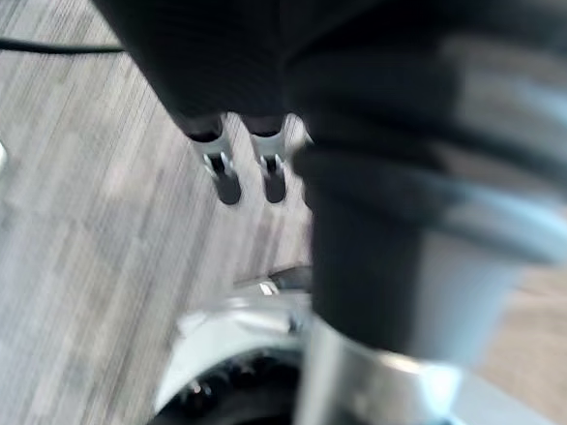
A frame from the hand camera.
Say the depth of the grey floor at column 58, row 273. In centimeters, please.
55.7 cm
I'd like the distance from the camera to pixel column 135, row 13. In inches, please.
2.5 in
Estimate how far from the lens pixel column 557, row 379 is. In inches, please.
16.4 in
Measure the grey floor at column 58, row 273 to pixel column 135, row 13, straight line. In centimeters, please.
65.2 cm
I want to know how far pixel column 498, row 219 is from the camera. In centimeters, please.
5.7 cm
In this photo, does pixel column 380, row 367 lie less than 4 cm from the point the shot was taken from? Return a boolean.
false
